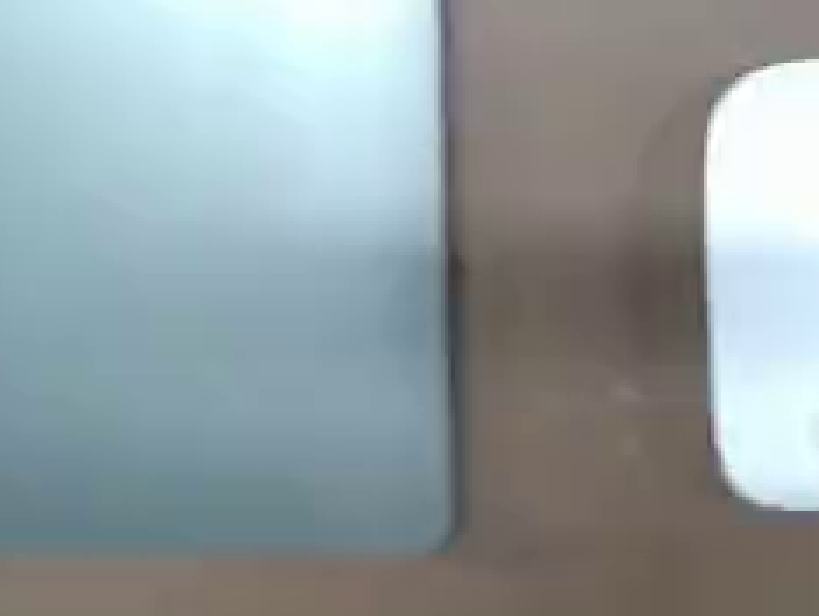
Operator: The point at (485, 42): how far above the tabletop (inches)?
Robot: 0.0
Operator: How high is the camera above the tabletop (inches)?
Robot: 13.3
